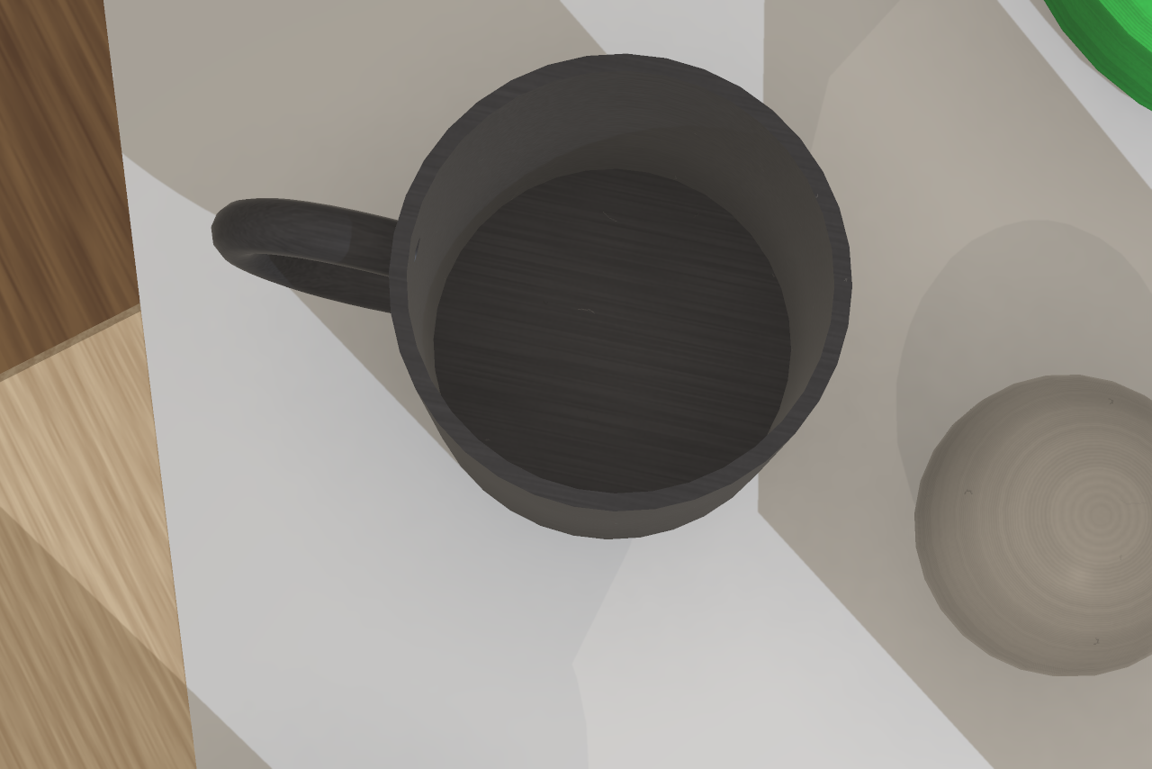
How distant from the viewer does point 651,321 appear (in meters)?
0.47

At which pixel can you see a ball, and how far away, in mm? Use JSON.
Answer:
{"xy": [1045, 525], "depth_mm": 412}

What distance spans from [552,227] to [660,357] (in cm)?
3.4

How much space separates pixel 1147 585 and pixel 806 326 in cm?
7.8

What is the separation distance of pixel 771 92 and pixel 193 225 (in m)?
0.12

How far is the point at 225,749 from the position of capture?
461 millimetres

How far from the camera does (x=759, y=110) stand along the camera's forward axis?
0.39 m

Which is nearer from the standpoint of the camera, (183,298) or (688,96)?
(688,96)

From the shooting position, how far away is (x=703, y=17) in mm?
480

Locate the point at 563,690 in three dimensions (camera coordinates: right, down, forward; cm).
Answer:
(-0.2, 6.1, 46.3)

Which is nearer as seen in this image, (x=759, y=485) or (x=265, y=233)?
(x=265, y=233)

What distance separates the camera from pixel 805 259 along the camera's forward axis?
425 millimetres

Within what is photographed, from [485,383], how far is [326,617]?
0.06 meters

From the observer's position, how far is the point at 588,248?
18.49 inches

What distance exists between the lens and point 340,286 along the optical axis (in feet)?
1.47

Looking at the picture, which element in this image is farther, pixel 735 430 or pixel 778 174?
pixel 735 430

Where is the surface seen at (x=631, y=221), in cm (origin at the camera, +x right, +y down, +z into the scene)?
(1.1, -3.3, 47.0)

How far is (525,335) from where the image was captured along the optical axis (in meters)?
0.47
